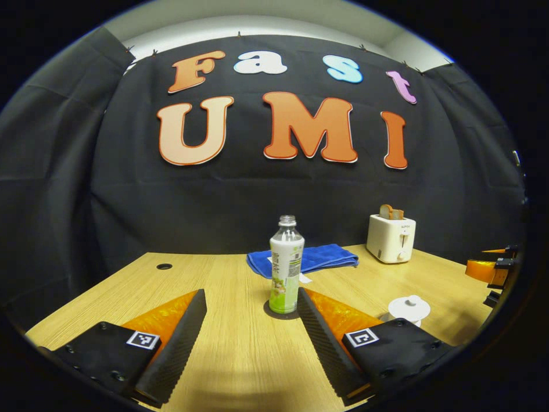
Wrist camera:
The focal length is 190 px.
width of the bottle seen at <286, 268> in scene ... 55 mm
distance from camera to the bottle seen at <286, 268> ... 317 mm
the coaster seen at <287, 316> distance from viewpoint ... 330 mm
